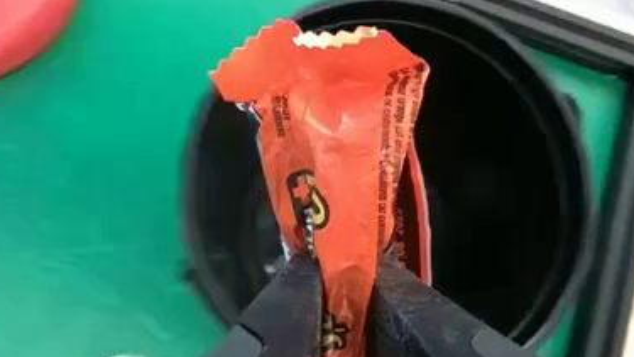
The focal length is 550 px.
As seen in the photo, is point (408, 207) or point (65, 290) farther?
point (65, 290)

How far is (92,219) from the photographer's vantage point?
0.952 ft

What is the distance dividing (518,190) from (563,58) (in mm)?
147

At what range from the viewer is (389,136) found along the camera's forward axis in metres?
0.086

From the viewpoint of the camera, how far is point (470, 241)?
0.251m

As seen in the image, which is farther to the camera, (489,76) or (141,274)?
(141,274)

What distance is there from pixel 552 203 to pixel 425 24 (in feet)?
0.276

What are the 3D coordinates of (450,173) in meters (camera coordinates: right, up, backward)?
(0.063, 0.002, -0.262)

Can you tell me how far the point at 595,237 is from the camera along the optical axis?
0.312 m

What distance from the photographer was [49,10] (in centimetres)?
29.7

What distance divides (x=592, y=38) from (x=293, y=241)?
0.988ft

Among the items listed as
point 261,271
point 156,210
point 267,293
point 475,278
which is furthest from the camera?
point 156,210

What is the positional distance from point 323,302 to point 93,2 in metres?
0.293

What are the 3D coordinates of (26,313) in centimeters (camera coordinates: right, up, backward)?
(-14.9, -6.9, -27.5)

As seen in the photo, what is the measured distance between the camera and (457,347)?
68mm

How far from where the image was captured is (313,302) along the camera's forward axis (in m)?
0.082

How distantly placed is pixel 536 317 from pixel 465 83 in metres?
0.097

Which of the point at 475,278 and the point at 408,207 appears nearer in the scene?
the point at 408,207

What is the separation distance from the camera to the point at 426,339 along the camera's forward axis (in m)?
0.070

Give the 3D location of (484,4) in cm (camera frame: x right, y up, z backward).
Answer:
(9.8, 10.2, -32.7)

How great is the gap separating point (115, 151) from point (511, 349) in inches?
10.68

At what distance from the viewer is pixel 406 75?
85mm

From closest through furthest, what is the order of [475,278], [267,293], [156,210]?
[267,293], [475,278], [156,210]
